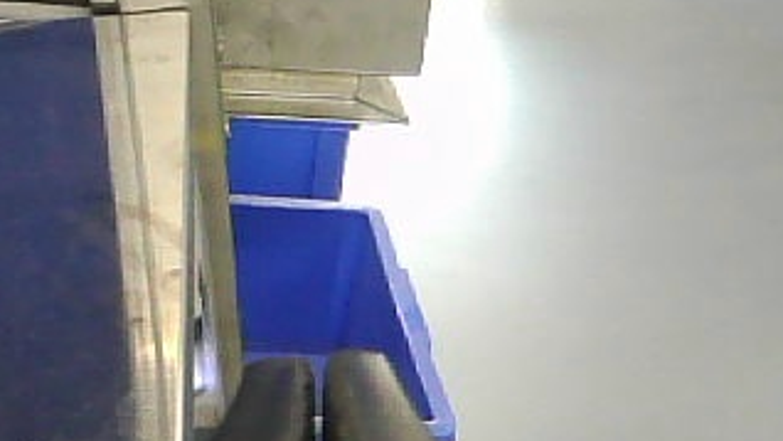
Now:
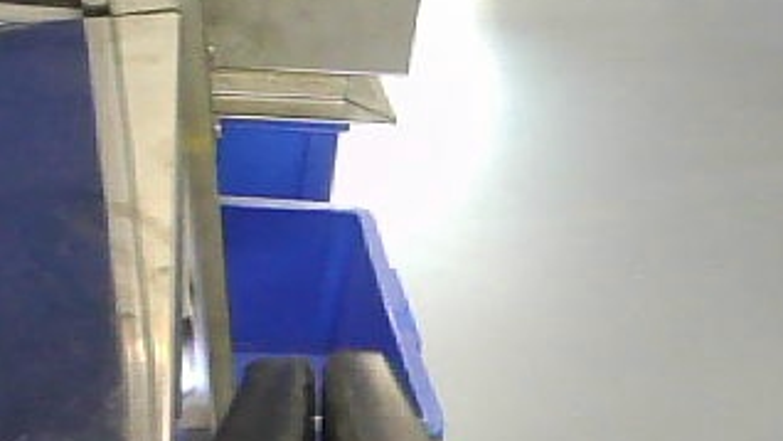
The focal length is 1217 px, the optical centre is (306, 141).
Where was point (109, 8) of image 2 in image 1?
[118, 7]
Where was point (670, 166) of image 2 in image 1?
[680, 164]
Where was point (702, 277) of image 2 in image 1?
[713, 276]
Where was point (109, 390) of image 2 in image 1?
[120, 397]
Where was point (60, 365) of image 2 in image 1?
[70, 370]
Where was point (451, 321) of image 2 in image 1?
[460, 320]
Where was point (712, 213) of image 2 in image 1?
[723, 211]
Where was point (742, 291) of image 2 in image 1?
[753, 291]
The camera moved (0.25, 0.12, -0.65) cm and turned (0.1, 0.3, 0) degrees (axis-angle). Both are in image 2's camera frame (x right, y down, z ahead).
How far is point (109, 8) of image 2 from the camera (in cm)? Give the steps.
In image 1: (118, 7)
Lens distortion: small
With the camera's turn undone = (118, 7) rotated by (-0.1, -0.3, 0) degrees = (112, 9)
Disparity in x = 112 − 109 = 3 px, too small to triangulate
Depth ≈ 66.6 cm
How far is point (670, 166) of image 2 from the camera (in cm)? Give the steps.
In image 1: (680, 164)
Lens distortion: small
With the camera's turn undone = (680, 164) rotated by (-0.1, -0.3, 0) degrees = (673, 166)
Disparity in x = 673 − 670 = 3 px, too small to triangulate
Depth ≈ 213.7 cm
